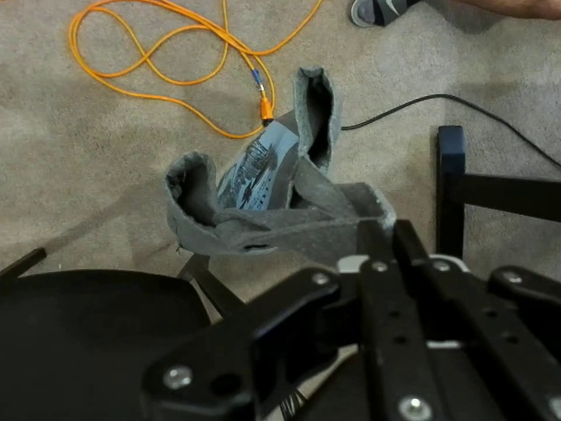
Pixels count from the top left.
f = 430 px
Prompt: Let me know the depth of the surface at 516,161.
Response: 1352 millimetres or so.

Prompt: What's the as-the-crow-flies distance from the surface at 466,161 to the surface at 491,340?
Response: Around 1369 millimetres, point to point.

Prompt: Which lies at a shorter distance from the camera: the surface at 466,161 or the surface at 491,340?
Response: The nearer one is the surface at 491,340.

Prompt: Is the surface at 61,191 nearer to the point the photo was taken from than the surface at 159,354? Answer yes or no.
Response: No.

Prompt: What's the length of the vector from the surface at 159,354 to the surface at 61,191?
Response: Straight line: 611 millimetres.

